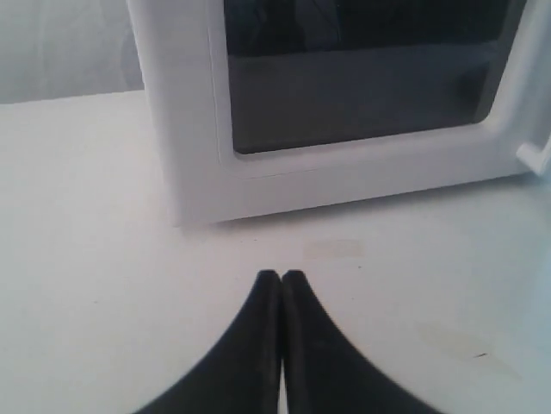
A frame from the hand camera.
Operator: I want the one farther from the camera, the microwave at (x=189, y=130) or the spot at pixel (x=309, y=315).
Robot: the microwave at (x=189, y=130)
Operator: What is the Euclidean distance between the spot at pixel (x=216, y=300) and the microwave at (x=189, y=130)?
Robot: 12.5 centimetres
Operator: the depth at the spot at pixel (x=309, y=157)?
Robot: 35.3 centimetres
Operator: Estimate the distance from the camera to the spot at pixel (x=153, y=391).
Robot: 25.0 centimetres
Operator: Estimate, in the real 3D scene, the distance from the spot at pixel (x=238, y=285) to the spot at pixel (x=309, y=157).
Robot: 11.9 centimetres
